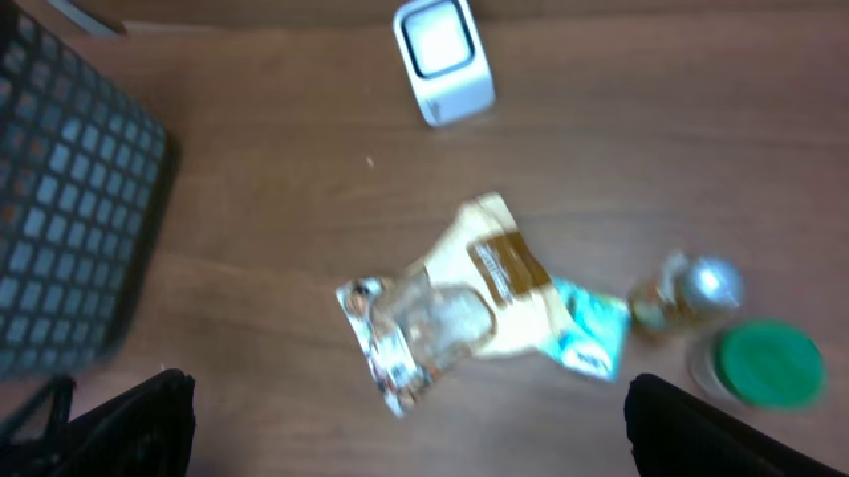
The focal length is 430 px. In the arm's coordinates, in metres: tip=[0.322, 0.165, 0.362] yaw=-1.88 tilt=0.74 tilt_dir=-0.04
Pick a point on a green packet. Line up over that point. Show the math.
Green packet: pixel (588, 345)
Where the gripper would land: (505, 369)
Gap right in the image ≈ 0.080 m
Gap up in the image ≈ 0.023 m
Image right, in the arm's axes = (cos(yaw), sin(yaw)) = (cos(-1.88), sin(-1.88)) = (-0.304, -0.953)
Image up, in the arm's axes = (-sin(yaw), cos(yaw)) = (0.953, -0.304)
Move = gap right × image right + gap up × image up = 0.080 × (-0.304, -0.953) + 0.023 × (0.953, -0.304) = (-0.002, -0.083) m
New position = tip + move = (0.322, 0.165) + (-0.002, -0.083) = (0.320, 0.082) m
Length of the move = √((-0.002)² + (-0.083)²) = 0.083 m
Lined up already (within 0.02 m)? 0.083 ≥ 0.02, so no
